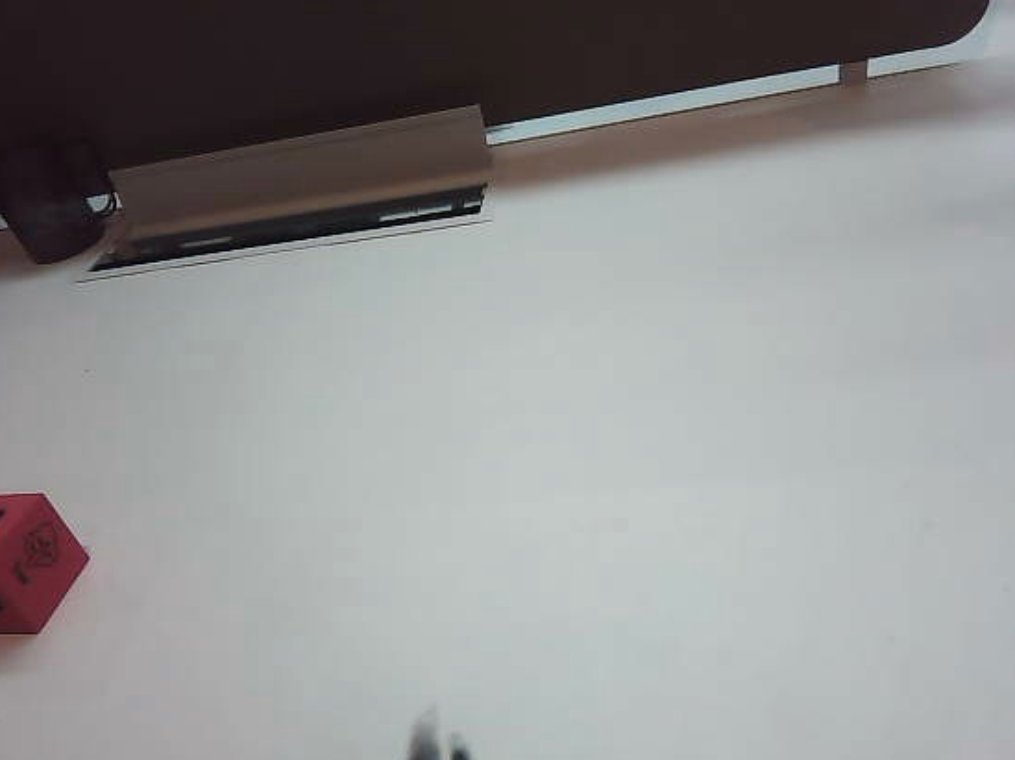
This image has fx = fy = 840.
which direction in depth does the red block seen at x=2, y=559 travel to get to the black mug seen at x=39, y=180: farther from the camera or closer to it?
Farther.

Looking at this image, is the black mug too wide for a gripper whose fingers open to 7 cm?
Yes.

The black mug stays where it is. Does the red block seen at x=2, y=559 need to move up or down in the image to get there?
Up.

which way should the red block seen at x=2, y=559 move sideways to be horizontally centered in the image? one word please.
Right.

